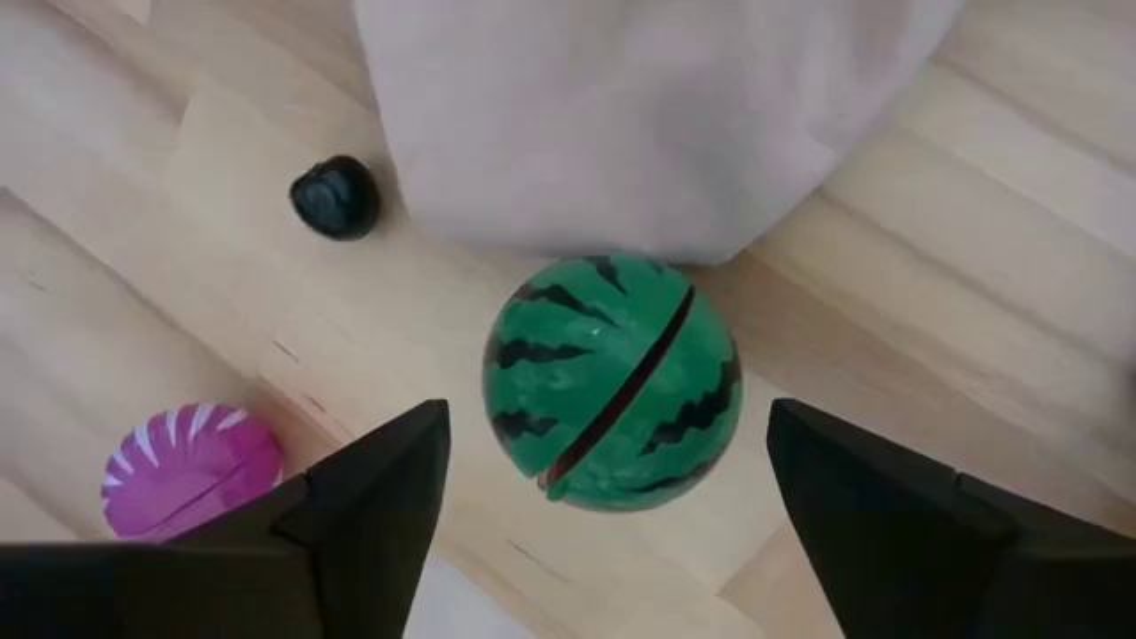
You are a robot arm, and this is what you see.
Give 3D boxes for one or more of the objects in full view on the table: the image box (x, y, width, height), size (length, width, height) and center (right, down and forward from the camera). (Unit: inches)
1. green toy watermelon: [483, 256, 259, 255], [2.3, 2.0, 2.5], [0.6, 0.4, 5.9] in
2. small black object: [289, 156, 93, 85], [0.9, 0.9, 0.9], [-2.7, -1.5, 7.1] in

